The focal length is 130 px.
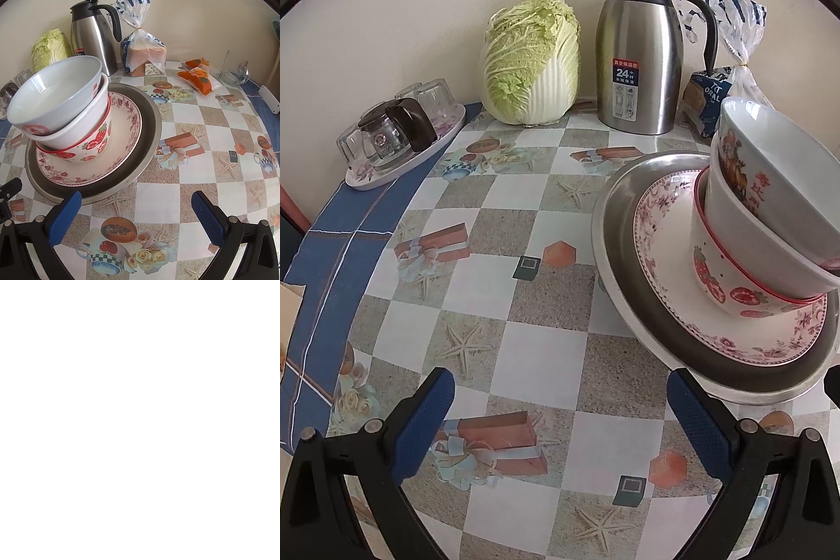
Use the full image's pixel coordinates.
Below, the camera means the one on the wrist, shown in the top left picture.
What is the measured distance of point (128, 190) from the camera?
0.186 metres

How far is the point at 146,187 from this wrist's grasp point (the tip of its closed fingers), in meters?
0.068

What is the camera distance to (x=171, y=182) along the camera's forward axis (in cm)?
19.1

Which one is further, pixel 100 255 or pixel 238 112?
pixel 238 112

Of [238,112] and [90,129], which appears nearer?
[90,129]

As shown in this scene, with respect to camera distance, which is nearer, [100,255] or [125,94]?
[100,255]

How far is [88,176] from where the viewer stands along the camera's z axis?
0.158 m

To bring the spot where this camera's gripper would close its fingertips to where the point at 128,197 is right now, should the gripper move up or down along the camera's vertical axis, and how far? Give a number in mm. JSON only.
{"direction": "down", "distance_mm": 36}

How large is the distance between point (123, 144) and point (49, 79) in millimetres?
143

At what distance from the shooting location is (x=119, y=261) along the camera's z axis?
0.408 ft

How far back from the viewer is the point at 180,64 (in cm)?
41.2

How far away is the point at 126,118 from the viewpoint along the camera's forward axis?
0.213m

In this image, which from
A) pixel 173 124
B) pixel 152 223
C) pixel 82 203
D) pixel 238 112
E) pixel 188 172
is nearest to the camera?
pixel 82 203

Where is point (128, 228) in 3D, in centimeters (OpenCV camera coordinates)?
(-1.6, 12.3, 15.4)

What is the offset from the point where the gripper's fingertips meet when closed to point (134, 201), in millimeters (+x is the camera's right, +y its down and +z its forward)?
(-3, 41, 51)

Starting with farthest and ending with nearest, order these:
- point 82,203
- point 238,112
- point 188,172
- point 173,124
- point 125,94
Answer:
point 238,112 → point 173,124 → point 125,94 → point 188,172 → point 82,203

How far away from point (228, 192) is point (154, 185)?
13.1 centimetres

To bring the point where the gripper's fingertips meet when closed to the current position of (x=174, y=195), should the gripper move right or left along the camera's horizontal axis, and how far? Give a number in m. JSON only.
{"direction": "right", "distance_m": 0.055}

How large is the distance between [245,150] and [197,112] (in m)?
0.136

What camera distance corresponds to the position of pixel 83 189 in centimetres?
13.0

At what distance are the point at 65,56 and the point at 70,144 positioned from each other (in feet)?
1.246

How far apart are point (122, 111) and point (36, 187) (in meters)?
0.180

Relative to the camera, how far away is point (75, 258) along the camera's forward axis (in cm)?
12.1

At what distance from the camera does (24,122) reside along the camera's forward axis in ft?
0.233

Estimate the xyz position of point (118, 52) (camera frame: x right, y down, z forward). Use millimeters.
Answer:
(-76, -325, 408)

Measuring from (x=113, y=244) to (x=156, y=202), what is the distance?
3.51 inches

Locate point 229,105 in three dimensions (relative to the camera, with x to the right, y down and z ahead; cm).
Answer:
(23.8, -9.6, 28.8)
